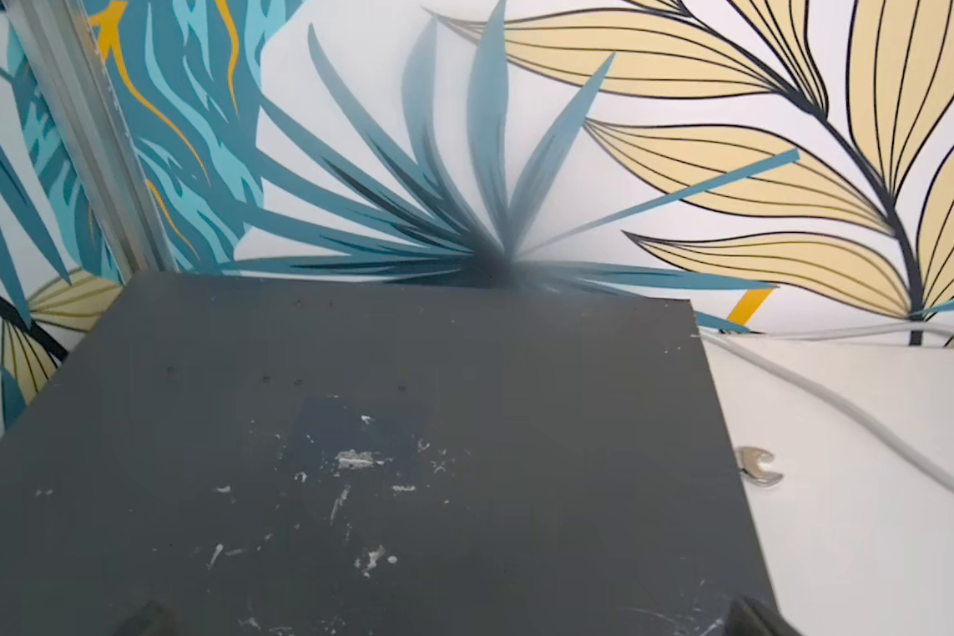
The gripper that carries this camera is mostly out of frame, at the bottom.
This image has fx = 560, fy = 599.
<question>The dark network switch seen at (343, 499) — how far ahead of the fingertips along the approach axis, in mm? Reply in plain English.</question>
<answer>Along the tool axis, the dark network switch seen at (343, 499) sits beyond the tool tip by 164 mm.</answer>
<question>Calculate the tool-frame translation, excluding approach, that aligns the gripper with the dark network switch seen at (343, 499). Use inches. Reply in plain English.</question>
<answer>In the gripper frame, pointing the fingers straight at the dark network switch seen at (343, 499) calls for a shift of 2.2 in to the left and 5.5 in down.</answer>
